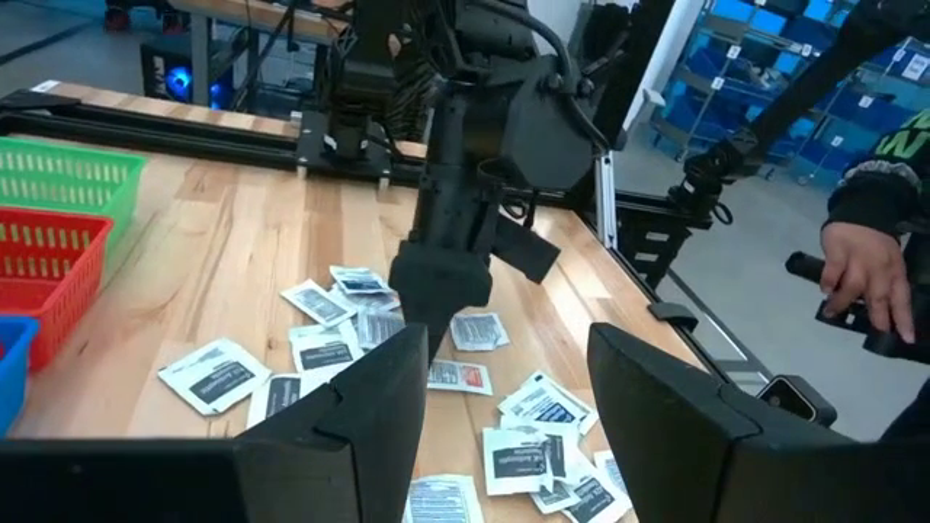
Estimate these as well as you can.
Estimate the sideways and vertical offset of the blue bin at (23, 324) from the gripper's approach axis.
250 millimeters left, 60 millimeters down
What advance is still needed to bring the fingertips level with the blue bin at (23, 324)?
128 millimeters
